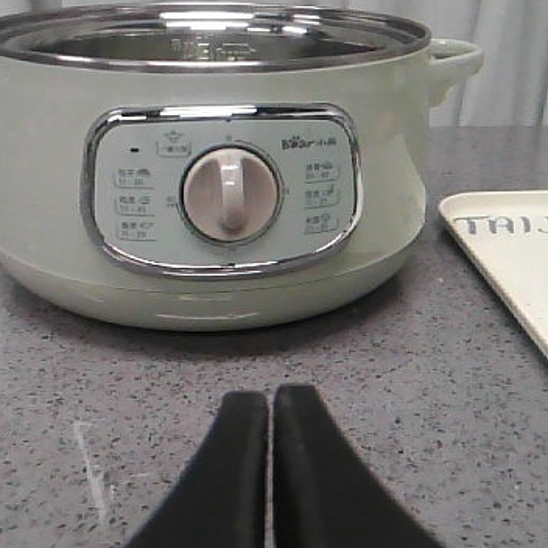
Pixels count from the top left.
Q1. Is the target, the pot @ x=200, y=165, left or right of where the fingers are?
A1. Left.

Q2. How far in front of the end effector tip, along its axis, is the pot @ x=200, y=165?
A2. 199 mm.

